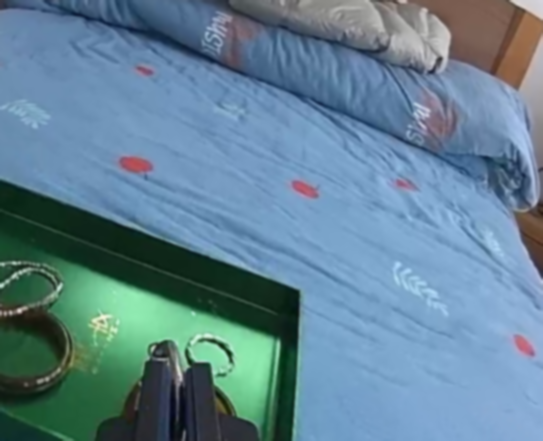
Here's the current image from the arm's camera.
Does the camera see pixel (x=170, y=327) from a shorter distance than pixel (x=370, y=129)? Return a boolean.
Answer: True
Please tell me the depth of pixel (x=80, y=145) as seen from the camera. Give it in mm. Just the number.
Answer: 575
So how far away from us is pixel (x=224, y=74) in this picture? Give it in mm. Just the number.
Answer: 1130
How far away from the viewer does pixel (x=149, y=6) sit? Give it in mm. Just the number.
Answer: 1147
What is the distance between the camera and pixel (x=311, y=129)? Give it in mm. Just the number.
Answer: 983
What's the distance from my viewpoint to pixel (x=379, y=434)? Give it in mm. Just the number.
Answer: 369
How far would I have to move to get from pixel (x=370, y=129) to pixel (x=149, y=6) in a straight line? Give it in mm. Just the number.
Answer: 628
